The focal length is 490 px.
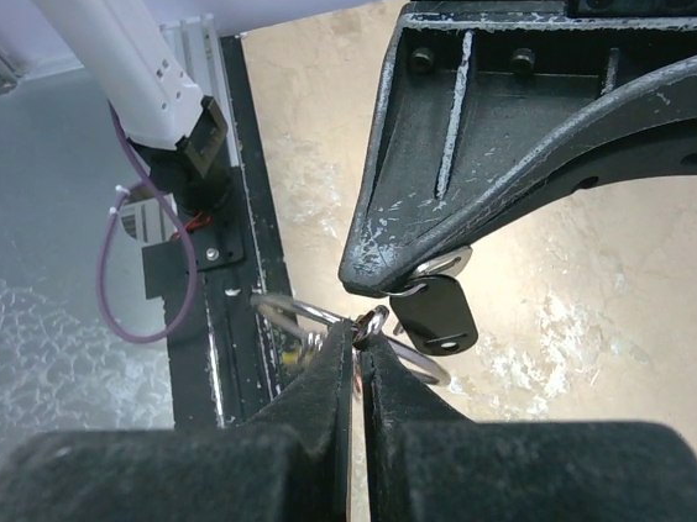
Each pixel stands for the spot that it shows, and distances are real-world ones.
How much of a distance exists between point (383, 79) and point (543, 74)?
47mm

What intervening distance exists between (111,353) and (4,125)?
0.38 metres

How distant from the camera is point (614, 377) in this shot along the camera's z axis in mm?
472

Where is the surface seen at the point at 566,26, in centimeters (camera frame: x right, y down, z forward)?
(5.8, -6.2, 12.7)

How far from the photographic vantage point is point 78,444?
0.03 meters

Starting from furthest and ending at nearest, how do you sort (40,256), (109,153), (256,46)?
(256,46) → (109,153) → (40,256)

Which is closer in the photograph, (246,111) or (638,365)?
(638,365)

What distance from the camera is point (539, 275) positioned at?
0.52 metres

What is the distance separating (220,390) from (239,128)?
0.33 metres

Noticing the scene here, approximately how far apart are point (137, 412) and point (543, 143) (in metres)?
0.49

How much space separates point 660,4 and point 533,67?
3.3 cm

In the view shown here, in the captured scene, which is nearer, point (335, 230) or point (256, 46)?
point (335, 230)

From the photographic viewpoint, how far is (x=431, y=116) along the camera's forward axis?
0.15 m

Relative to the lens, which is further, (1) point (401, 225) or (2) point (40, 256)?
(2) point (40, 256)

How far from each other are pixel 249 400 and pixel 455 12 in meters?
0.43

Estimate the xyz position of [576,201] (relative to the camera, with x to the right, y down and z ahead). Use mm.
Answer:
(262, -68, 551)

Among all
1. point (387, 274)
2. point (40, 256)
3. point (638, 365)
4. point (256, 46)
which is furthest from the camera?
point (256, 46)

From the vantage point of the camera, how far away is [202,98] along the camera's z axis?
0.45m

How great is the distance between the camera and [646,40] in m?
0.12

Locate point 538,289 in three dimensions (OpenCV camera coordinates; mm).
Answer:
(203, 30, 514)

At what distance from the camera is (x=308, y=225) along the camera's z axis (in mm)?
569

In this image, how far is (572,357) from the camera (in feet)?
1.58

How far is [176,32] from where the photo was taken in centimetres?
70.3
